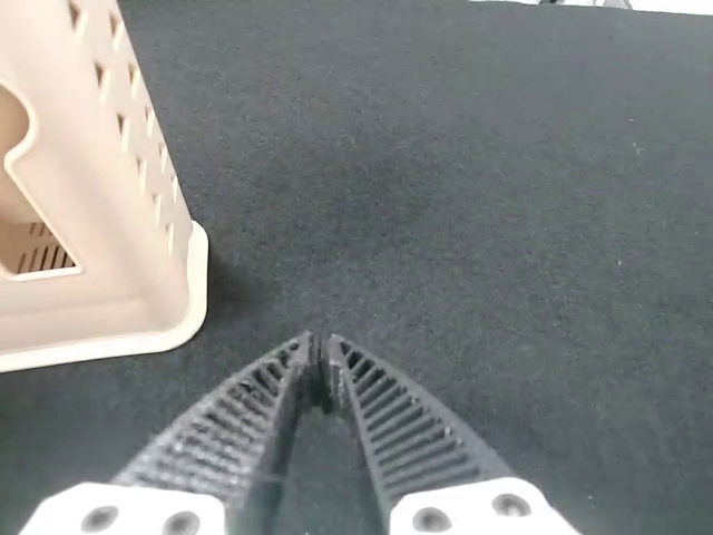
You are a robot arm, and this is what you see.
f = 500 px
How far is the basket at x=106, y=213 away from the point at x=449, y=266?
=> 0.144m
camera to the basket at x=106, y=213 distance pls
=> 0.140m
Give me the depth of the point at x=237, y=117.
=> 0.296m
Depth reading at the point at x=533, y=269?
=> 0.228m
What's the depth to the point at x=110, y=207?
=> 0.140m
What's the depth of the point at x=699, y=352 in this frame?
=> 0.203m
